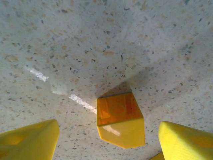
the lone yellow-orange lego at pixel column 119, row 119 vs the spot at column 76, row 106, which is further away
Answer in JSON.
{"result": "spot at column 76, row 106"}
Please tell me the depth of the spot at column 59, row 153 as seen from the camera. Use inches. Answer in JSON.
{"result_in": 5.6}
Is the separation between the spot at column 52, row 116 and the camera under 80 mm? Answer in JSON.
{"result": false}
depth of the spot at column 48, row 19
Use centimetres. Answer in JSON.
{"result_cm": 8.2}
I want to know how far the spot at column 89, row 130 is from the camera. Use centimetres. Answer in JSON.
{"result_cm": 13.0}
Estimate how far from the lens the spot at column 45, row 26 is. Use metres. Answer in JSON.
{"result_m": 0.084}
